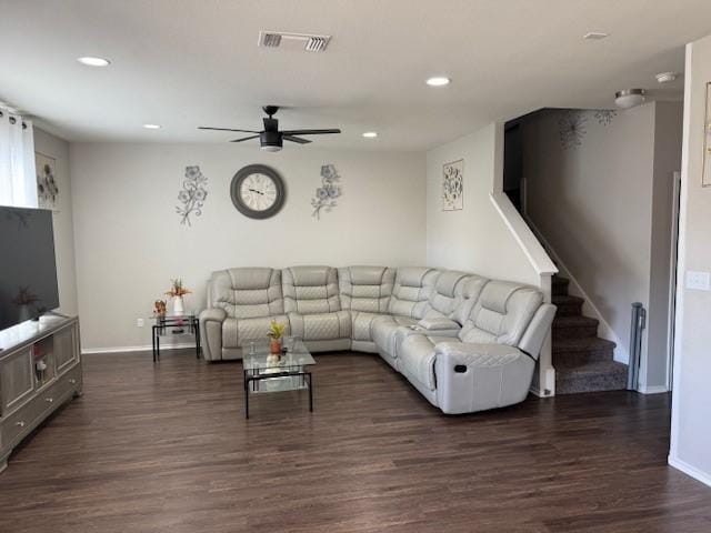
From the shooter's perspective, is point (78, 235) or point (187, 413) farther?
point (78, 235)

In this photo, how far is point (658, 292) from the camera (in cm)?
409

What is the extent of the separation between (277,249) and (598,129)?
390 centimetres

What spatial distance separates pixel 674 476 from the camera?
2762 mm

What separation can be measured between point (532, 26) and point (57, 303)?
13.3ft

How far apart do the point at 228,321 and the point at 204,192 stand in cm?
172

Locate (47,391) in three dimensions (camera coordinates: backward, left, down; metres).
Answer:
(-3.56, 2.33, 0.94)

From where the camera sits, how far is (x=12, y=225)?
339 cm

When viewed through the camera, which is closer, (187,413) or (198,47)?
(198,47)

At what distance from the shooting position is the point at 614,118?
439 centimetres

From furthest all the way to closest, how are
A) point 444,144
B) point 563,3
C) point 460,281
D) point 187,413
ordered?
point 444,144
point 460,281
point 187,413
point 563,3

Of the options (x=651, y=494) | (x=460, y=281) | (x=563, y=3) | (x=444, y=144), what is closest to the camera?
(x=563, y=3)

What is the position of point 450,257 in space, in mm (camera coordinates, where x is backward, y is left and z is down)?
(-5852, -1179, -117)

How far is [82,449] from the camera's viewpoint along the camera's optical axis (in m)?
3.19

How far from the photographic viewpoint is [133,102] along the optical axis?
384 cm

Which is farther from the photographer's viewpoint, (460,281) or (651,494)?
(460,281)

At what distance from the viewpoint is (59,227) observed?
17.0 ft

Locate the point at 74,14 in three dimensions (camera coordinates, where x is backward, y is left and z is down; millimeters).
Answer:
(-2236, 1331, -1194)

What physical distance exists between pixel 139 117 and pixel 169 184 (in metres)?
1.54

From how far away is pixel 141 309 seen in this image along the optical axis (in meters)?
5.79

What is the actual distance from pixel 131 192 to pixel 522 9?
16.2ft

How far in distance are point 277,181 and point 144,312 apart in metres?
2.31

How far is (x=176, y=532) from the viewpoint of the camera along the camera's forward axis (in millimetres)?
2289
